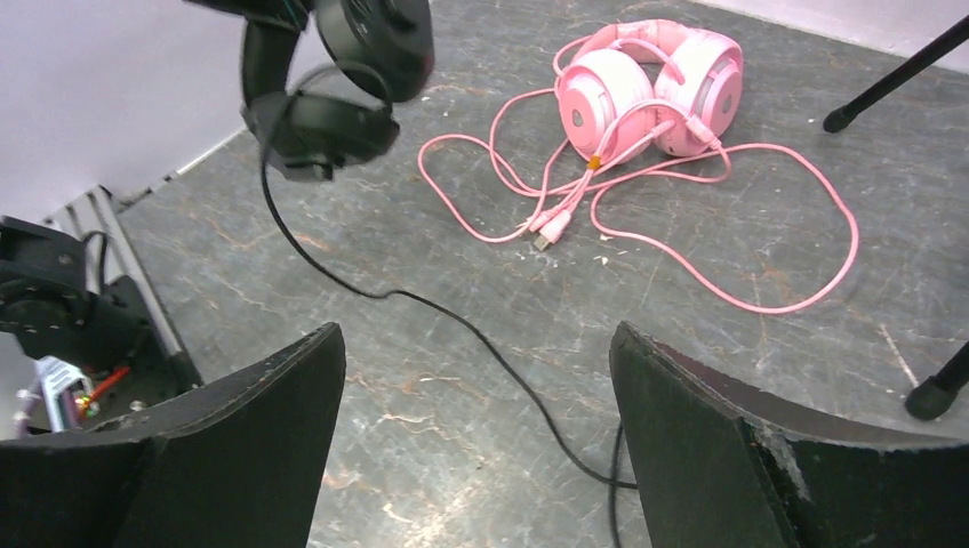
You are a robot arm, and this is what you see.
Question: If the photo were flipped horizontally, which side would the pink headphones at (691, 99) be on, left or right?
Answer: Left

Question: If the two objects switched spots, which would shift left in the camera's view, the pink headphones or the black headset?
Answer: The pink headphones

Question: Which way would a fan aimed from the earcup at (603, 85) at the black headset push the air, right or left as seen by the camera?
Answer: Left

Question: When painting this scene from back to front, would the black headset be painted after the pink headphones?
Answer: Yes

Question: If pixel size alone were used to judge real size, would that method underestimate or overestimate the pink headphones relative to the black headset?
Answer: Underestimate

